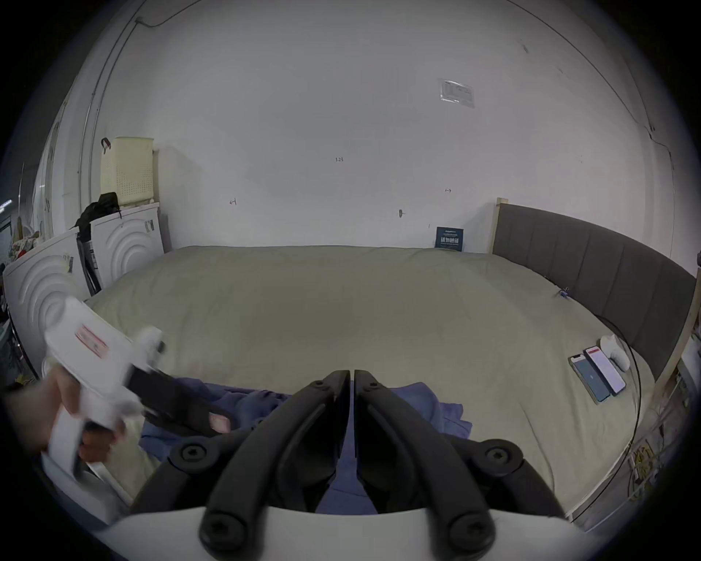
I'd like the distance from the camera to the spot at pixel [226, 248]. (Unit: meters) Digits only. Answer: 1.044
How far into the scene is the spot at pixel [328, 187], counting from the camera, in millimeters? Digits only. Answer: 1029
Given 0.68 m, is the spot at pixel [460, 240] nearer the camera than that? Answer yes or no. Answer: No.
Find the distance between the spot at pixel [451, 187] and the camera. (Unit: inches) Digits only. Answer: 39.5
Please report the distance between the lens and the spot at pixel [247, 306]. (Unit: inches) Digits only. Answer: 18.9
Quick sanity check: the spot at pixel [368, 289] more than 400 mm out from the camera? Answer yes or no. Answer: Yes.
